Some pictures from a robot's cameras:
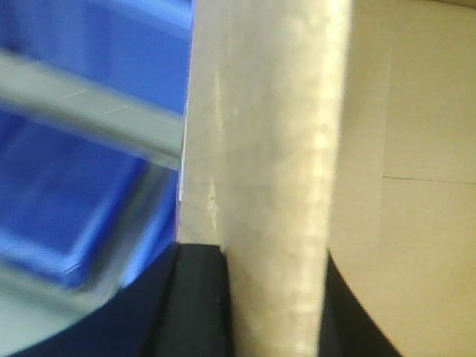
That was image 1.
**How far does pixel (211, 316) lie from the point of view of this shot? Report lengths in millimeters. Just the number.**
85

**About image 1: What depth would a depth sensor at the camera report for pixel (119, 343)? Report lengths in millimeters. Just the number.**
70

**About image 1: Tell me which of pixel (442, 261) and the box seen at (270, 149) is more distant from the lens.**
pixel (442, 261)

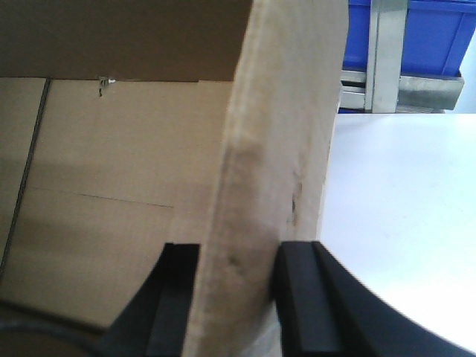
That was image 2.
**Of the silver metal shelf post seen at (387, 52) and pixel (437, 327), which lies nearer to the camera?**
pixel (437, 327)

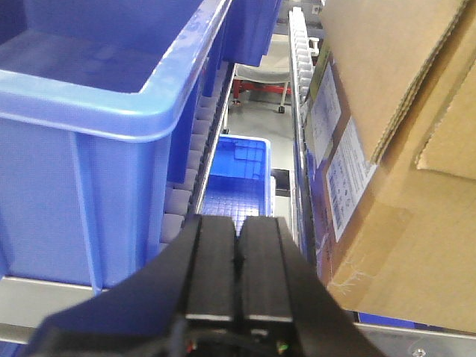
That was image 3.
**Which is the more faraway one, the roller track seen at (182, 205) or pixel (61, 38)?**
pixel (61, 38)

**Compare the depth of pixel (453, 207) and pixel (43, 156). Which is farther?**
pixel (453, 207)

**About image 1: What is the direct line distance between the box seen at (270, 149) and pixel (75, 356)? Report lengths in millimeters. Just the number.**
41

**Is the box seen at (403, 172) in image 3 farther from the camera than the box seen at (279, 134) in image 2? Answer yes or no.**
yes

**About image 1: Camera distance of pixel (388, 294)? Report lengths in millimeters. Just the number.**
329

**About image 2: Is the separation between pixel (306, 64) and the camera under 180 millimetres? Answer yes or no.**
yes

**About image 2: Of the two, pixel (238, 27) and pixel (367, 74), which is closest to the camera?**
pixel (238, 27)

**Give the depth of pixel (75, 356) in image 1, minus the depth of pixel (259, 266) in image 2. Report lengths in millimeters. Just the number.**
-22

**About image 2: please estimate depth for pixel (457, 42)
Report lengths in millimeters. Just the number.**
719

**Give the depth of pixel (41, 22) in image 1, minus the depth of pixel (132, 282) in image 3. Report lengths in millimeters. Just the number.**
430

